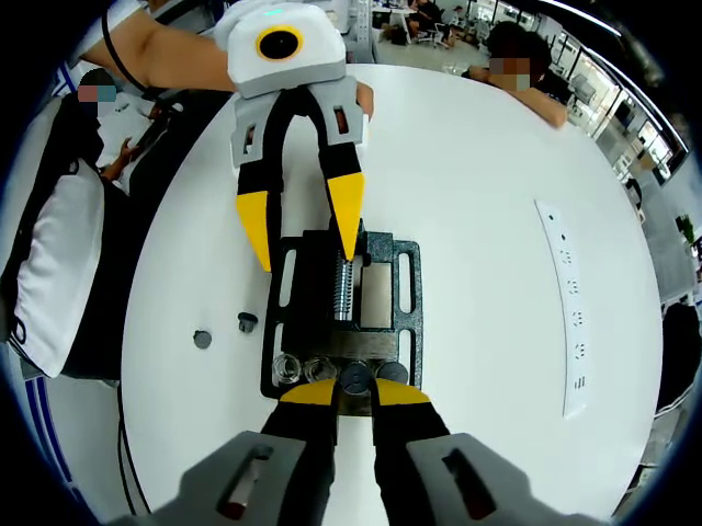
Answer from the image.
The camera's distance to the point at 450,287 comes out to 20.6 cm.
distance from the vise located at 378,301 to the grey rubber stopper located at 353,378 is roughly 7.2 cm
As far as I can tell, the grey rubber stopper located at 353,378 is 11.8 cm from the camera.
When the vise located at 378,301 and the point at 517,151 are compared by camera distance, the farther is the point at 517,151.
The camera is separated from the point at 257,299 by 20.5 cm.
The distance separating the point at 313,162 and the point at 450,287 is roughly 21.6 cm.
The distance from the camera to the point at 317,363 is 13.9 cm.
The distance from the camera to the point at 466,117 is 31.3 cm.
